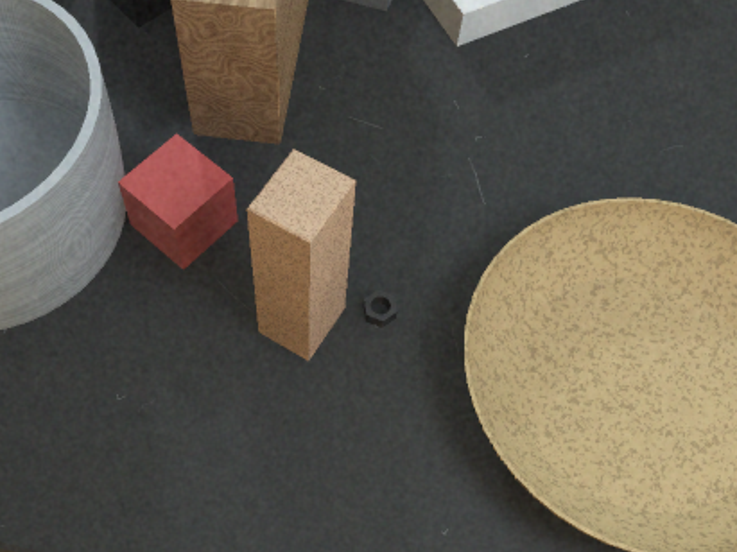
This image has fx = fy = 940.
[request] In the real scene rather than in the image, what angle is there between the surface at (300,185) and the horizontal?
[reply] around 0°
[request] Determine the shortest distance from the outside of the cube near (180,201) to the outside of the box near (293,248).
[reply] around 4.0 cm
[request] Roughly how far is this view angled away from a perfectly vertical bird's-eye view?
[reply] around 29°
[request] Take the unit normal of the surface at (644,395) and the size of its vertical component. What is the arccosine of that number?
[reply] around 0°
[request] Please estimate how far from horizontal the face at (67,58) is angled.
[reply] around 90°
